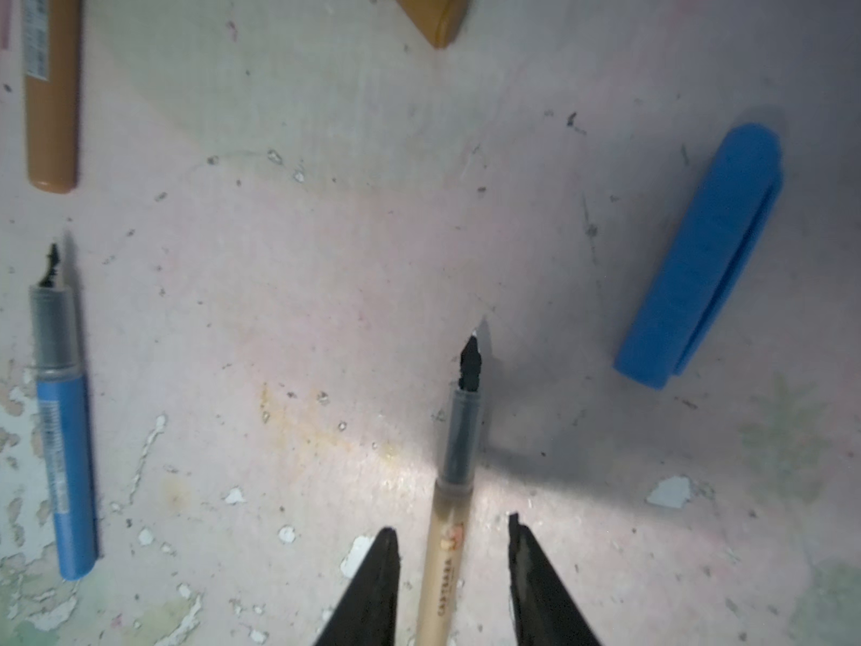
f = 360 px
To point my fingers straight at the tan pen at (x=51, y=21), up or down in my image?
up
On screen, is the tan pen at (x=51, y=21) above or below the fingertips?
above
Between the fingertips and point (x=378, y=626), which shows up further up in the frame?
the fingertips
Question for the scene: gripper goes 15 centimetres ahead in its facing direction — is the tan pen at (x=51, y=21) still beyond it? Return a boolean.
false
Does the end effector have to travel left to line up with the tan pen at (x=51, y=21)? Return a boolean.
true
